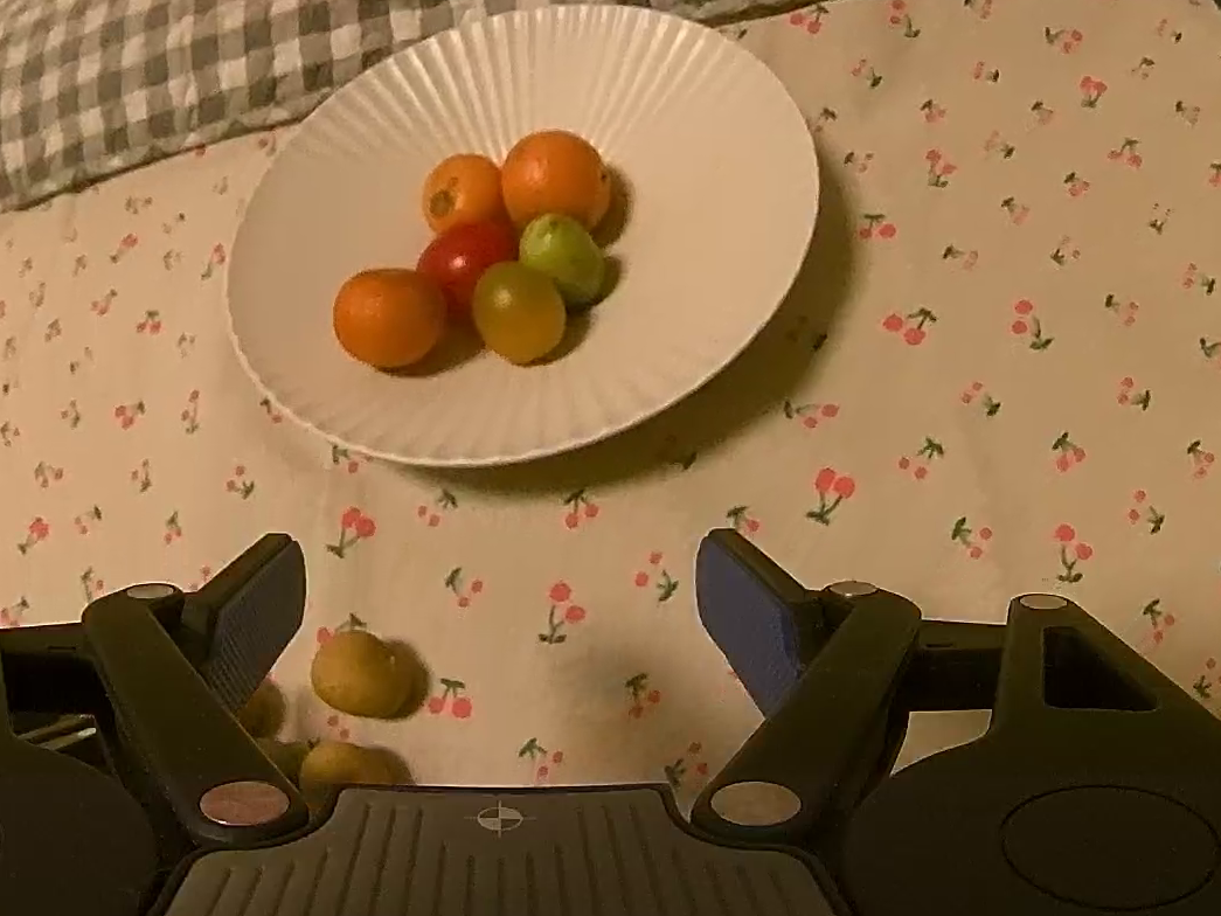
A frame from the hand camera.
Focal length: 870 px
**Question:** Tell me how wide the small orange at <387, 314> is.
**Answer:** 3.7 centimeters

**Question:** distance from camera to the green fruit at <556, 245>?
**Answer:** 28.6 centimeters

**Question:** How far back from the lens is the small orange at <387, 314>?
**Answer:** 27.4 centimeters

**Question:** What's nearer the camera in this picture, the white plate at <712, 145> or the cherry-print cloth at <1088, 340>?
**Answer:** The cherry-print cloth

